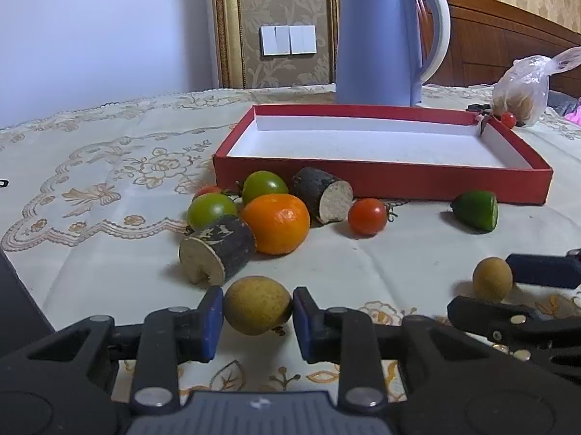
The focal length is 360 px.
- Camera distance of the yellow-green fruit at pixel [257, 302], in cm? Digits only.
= 14.0
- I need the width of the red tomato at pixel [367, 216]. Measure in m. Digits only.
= 0.028
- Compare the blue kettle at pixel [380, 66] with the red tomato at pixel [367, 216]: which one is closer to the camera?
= red tomato
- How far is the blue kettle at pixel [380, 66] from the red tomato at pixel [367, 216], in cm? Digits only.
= 35.8
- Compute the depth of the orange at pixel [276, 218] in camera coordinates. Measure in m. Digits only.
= 0.223
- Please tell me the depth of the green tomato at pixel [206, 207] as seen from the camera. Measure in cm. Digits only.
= 24.0
